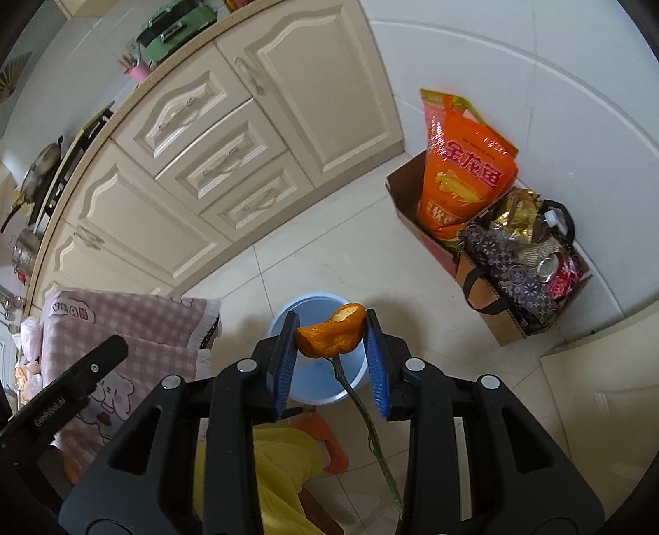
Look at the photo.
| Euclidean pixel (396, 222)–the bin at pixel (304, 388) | 62.2 centimetres |
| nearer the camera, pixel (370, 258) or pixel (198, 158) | pixel (198, 158) |
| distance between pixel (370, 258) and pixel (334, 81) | 59.6 centimetres |
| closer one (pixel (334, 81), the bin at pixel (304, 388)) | the bin at pixel (304, 388) |
